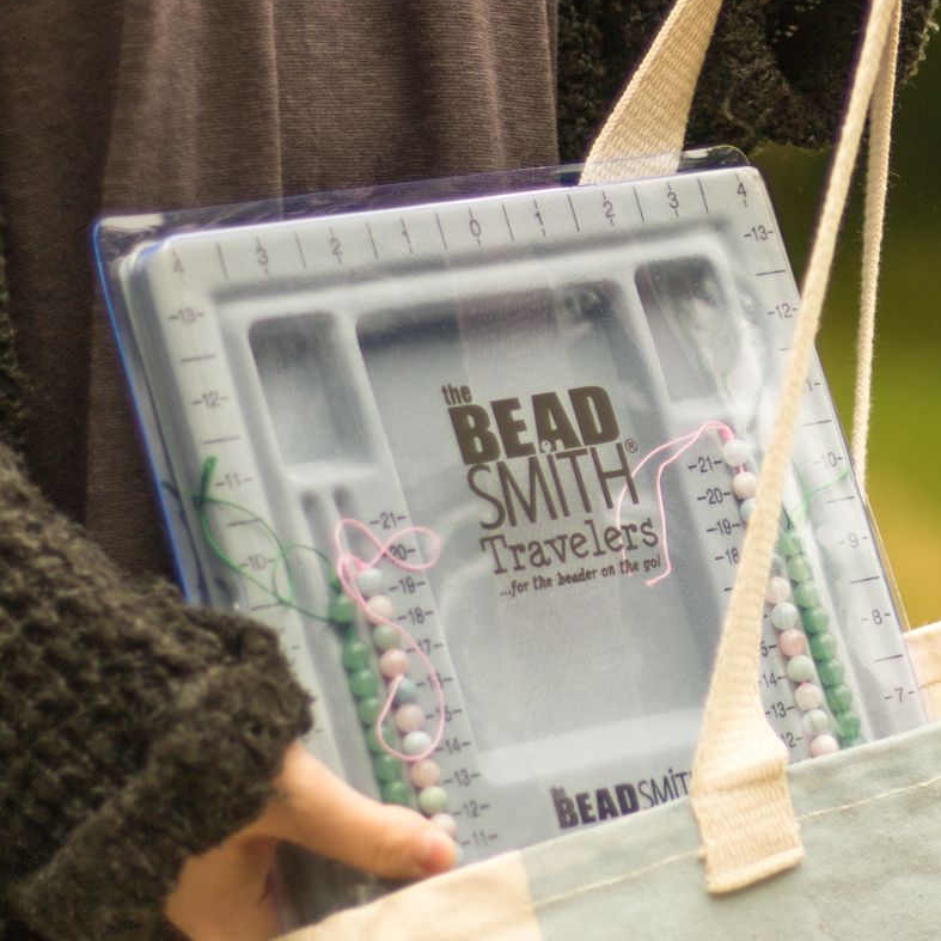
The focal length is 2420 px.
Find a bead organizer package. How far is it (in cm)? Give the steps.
Pixel: (502, 482)
Edges: (96, 230), (904, 729)
Apparent size = sqrt((904 - 96)^2 + (729 - 230)^2) = 950 px
Real size ≈ 34.5 cm
Distance from the camera = focal length * real size / apparent size = 2420 * 34.5 / 950 = 87.9 cm
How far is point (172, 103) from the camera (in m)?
0.89
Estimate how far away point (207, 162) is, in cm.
92.0
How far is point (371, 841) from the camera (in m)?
0.79
